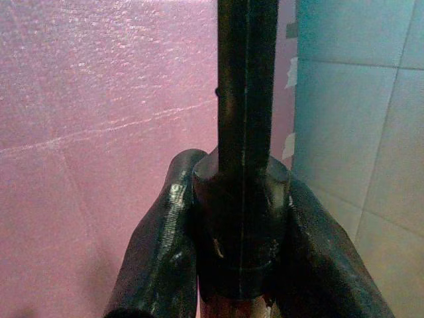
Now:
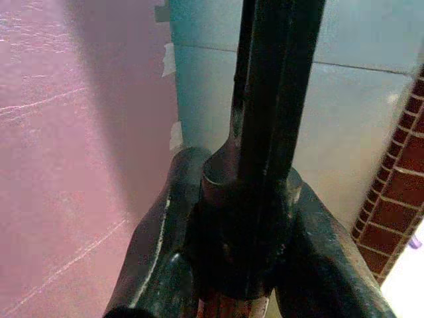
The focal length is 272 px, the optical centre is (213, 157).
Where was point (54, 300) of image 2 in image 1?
hidden
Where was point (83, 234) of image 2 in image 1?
hidden
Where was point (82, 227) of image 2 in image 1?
hidden
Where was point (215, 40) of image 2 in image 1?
[343, 54]
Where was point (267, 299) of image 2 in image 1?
moved
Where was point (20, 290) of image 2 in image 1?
hidden
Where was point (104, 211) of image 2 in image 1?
hidden
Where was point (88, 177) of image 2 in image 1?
hidden
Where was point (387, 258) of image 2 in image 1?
out of view
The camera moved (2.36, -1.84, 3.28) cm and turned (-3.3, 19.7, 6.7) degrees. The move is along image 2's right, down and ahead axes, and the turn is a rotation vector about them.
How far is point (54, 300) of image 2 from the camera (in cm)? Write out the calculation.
In image 1: hidden, so can't triangulate
Depth by eye ≈ 27.2 cm
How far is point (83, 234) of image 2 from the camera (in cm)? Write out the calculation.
In image 1: hidden, so can't triangulate
Depth by eye ≈ 28.3 cm
